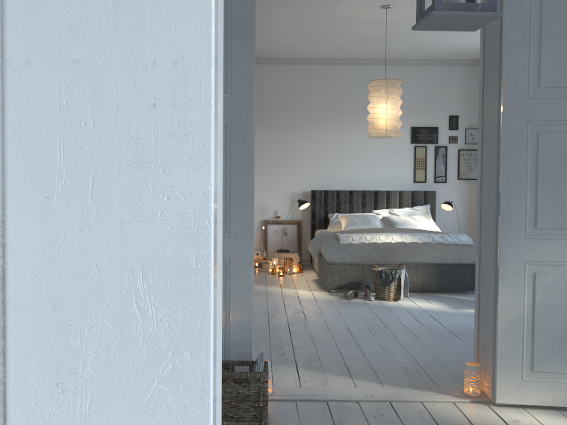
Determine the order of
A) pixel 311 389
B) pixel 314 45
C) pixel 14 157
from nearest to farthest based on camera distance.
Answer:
1. pixel 14 157
2. pixel 311 389
3. pixel 314 45

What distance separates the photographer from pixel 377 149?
29.8 feet

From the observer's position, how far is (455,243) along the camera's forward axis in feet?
23.0

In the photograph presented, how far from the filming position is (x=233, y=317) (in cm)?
343

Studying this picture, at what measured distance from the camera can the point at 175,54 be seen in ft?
1.25

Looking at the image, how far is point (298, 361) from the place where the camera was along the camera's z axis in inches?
170

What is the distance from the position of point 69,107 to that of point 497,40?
3482 mm

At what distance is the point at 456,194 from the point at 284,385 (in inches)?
236

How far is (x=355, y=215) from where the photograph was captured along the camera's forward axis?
842 centimetres

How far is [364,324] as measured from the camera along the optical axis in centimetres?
546

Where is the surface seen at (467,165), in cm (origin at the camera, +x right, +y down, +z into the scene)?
(251, -64, 915)

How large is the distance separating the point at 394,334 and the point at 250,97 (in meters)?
2.52

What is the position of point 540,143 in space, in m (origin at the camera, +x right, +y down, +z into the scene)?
(1.31, -0.35, 3.42)

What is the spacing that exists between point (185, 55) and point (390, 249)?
21.9 feet

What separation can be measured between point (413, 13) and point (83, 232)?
259 inches

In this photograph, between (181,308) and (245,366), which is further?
(245,366)

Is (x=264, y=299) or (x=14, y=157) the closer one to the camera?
(x=14, y=157)

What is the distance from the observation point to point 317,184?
9.09m

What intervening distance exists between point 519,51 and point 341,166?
5.70 metres

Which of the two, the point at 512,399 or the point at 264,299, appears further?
the point at 264,299

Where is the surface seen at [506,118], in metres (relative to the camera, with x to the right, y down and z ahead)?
(1.14, -0.48, 3.43)

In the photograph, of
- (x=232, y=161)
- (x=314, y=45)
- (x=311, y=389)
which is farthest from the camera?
(x=314, y=45)

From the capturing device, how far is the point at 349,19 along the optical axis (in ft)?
22.1
